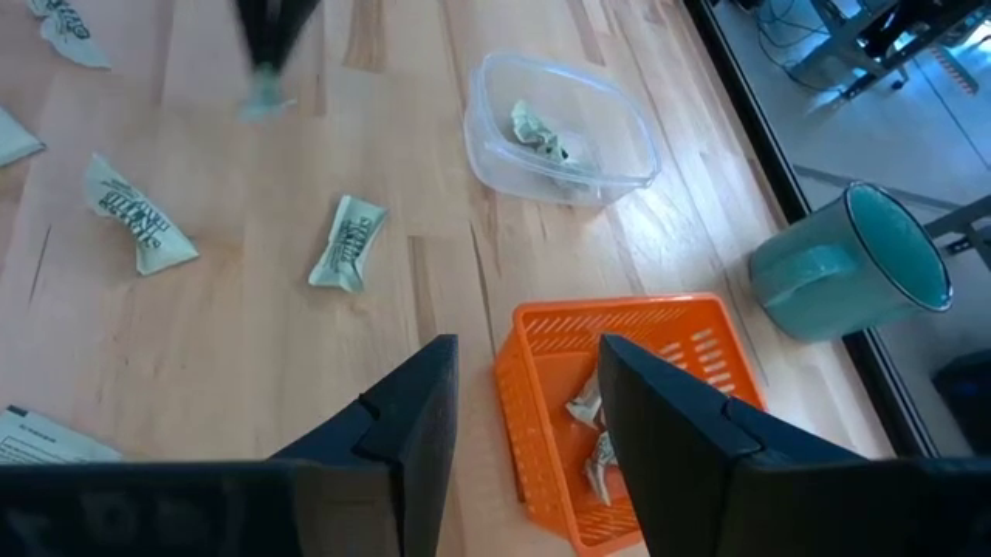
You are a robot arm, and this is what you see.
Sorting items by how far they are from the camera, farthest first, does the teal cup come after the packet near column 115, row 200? no
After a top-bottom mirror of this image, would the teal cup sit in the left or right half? right
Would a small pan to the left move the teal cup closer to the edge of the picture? yes
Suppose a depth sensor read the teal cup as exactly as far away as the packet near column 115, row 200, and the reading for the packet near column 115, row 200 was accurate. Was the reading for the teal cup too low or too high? too low
